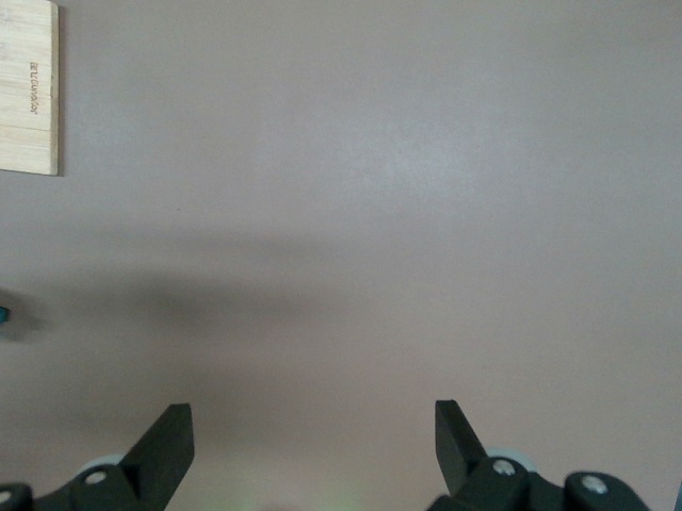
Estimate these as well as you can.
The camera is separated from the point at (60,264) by 64.5 centimeters.
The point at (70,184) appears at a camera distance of 62.6 centimeters.
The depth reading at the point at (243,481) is 70.3 centimeters.
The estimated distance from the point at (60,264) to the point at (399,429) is 60.9 centimeters.
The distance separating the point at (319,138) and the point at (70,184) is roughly 38.7 centimeters.
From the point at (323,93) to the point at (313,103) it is 2.1 centimeters.
